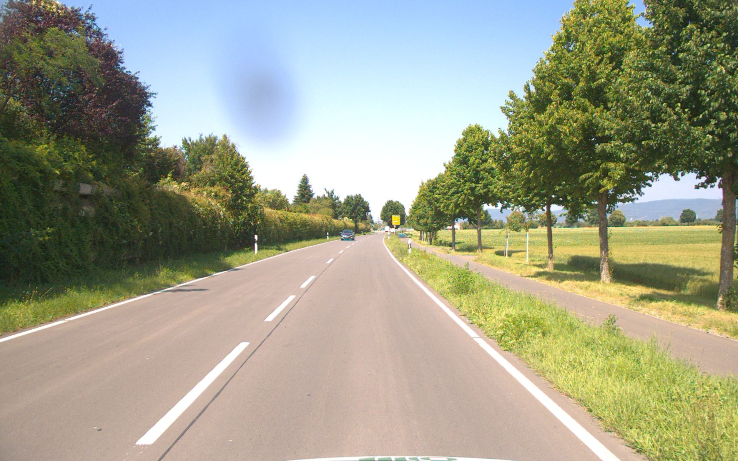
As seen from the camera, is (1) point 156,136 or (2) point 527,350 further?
(1) point 156,136

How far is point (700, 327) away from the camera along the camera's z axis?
13843 mm

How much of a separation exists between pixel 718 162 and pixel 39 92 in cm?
1737

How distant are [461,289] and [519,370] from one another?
6509mm

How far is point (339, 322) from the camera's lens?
10.4 m

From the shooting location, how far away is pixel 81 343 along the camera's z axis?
8281 mm

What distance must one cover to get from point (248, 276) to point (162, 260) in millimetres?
3318

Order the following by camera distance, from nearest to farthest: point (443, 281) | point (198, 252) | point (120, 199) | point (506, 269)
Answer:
point (443, 281), point (120, 199), point (198, 252), point (506, 269)

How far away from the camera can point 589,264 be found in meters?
36.5

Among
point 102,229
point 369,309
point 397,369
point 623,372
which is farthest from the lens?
point 102,229

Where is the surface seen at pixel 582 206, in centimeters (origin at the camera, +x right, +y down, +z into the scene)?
(1050, -95, 3143)

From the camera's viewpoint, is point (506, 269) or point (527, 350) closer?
point (527, 350)

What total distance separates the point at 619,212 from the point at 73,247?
1969cm

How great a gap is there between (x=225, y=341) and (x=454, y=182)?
4680 cm

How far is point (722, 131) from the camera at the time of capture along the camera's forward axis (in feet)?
48.4

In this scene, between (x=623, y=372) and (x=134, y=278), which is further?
(x=134, y=278)

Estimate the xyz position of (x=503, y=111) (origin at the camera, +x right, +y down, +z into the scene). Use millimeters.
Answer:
(5509, -4703, 26621)

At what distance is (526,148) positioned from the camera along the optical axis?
2447 centimetres

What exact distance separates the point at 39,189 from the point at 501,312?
11.0 metres

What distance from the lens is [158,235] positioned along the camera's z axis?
21.7 metres

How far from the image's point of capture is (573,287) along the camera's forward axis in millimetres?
24272

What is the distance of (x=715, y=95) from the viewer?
14989 mm

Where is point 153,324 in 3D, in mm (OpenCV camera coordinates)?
(-3586, 1500, 10056)
